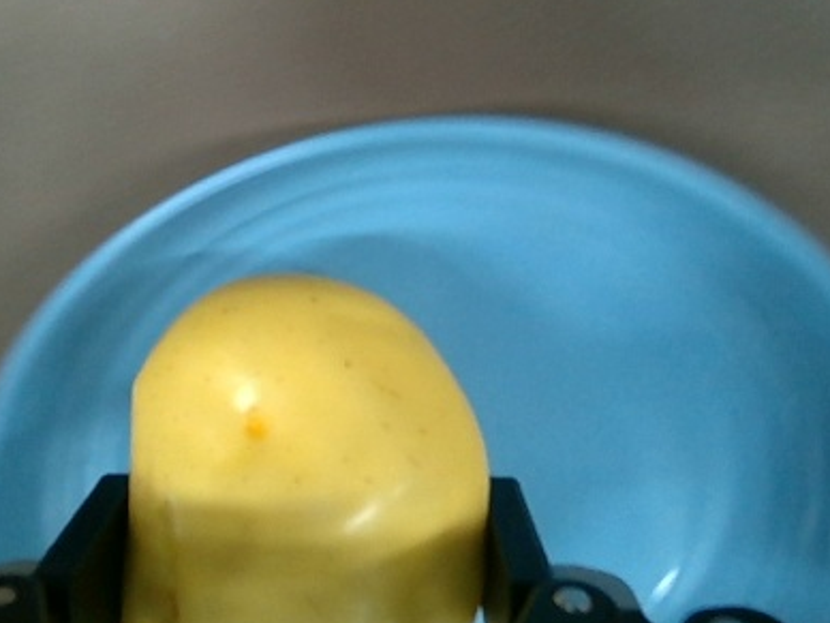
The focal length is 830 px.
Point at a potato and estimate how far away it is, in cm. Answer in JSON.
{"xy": [306, 499], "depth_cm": 12.5}
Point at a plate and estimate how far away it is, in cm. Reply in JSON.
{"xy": [706, 382], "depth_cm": 18.1}
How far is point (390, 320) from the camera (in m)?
0.143
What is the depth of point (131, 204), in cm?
18.0
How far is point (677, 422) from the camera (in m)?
0.184
